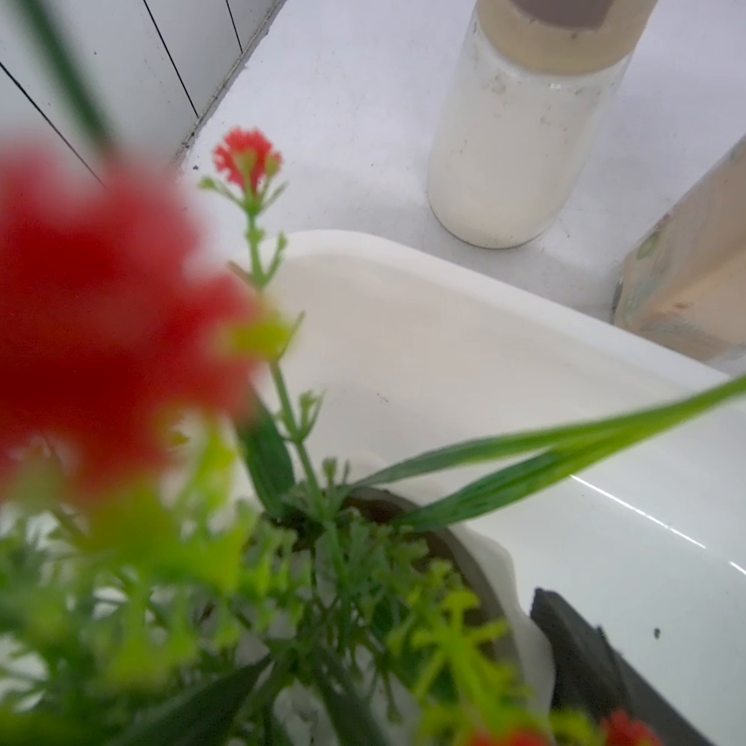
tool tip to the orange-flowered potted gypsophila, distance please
Approximately 3.7cm
